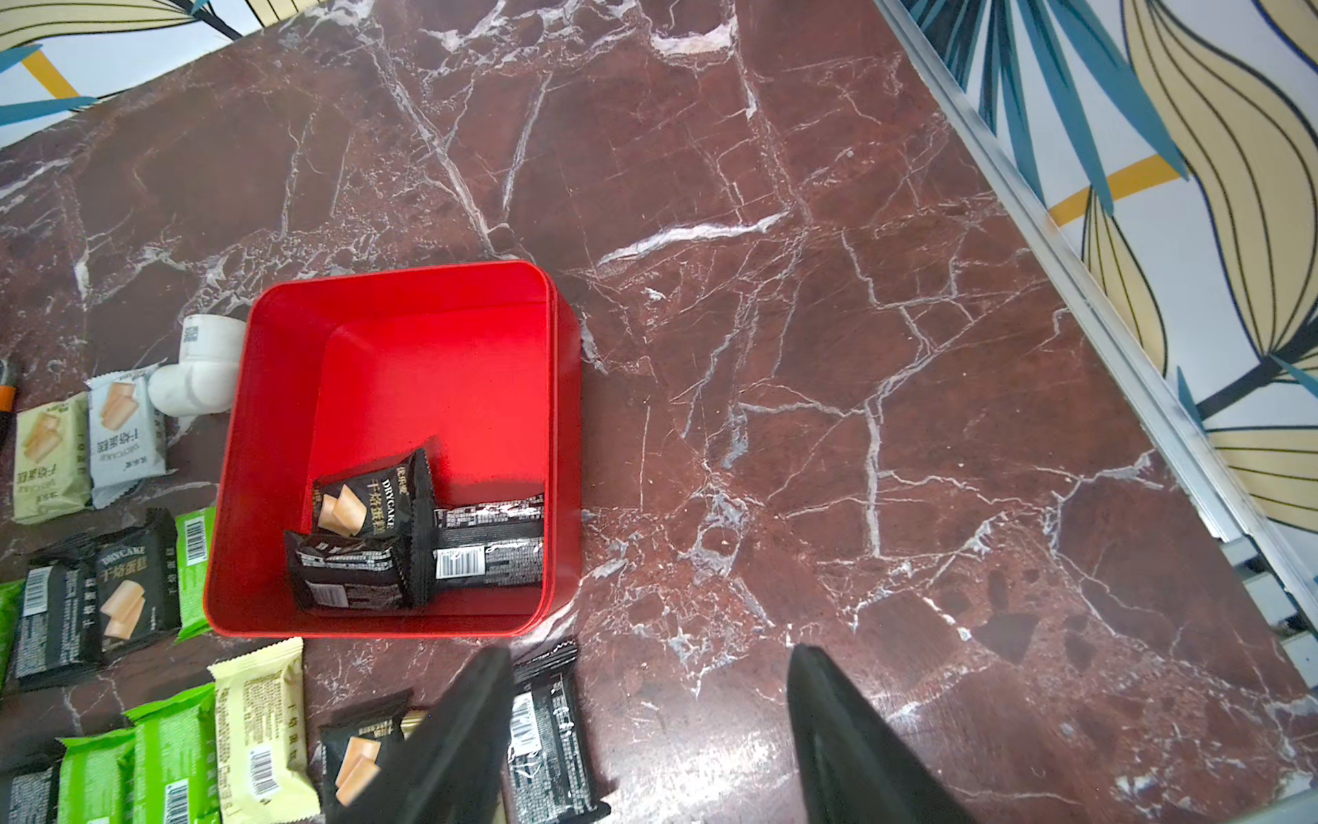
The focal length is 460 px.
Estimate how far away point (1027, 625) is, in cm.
24.6
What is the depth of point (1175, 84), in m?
0.244
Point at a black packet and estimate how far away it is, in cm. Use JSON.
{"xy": [551, 779], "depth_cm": 24.2}
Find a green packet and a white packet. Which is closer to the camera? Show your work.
Green packet: pixel (176, 779), depth: about 26.6 cm
White packet: pixel (125, 424), depth: about 32.0 cm
Compare the depths: 26.6 < 32.0
Answer: green packet
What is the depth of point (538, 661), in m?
0.264
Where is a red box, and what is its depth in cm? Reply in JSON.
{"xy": [391, 358], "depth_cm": 32.0}
